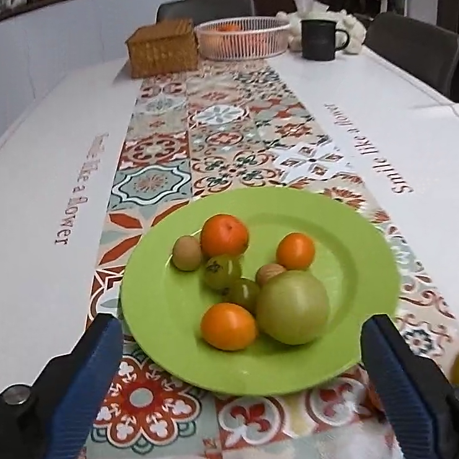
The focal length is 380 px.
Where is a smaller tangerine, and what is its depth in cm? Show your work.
Pixel: (227, 325)
Edges: (202, 319), (256, 335)
Size in the image = √((256 - 202)² + (335 - 319)²) = 56 px
Real size ≈ 3.8 cm
Distance = focal length × real size / size in the image = 380 × 3.8 / 56 = 25.8 cm
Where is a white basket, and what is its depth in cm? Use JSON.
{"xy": [257, 37], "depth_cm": 83.5}
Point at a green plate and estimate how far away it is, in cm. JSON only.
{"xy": [165, 303], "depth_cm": 28.8}
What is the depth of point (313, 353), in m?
0.240
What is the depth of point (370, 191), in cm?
40.5
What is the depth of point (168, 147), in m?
0.524
